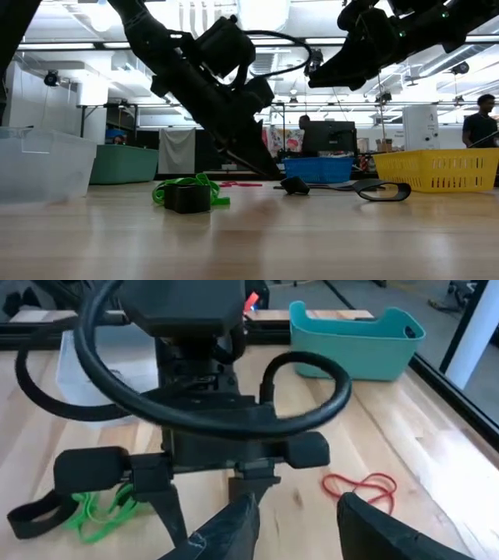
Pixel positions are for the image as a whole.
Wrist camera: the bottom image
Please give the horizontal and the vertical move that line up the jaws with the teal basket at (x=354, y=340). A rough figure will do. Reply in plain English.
106 millimeters to the right and 47 millimeters up to line up with the teal basket at (x=354, y=340).
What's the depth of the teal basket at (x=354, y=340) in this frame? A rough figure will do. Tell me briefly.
Maybe 459 millimeters.
